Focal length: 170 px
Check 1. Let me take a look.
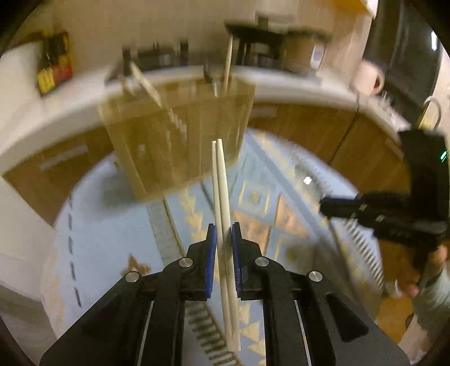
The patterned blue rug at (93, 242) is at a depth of 18 cm.
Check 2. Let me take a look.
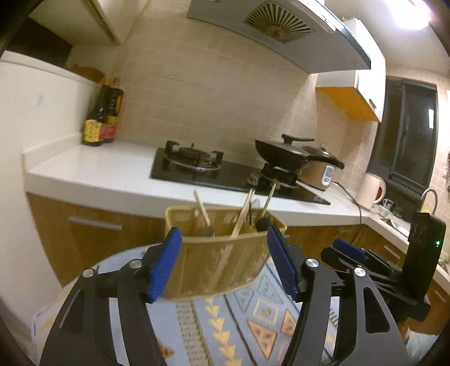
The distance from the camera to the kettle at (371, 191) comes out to 84 cm.
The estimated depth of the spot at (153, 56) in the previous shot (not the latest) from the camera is 40 cm.
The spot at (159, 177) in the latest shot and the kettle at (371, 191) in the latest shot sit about 122 cm from each other.
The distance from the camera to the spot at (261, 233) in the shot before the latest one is 23 cm.
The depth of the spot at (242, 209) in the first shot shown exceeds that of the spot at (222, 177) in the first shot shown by 10 cm.
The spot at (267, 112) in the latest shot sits 96 cm from the camera.
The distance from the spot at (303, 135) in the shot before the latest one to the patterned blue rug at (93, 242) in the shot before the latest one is 72 cm.
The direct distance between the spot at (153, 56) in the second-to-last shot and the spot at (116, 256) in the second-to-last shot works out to 55 cm.
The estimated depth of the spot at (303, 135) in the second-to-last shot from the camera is 62 cm.
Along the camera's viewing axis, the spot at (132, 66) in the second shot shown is 62 cm out.
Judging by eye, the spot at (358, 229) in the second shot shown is 74 cm from the camera.
